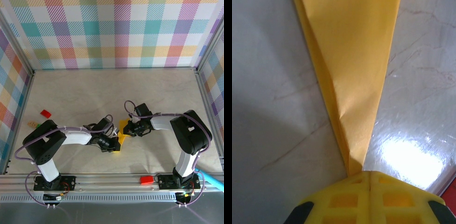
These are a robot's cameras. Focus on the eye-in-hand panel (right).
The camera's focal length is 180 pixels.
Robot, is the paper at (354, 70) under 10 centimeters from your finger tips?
yes
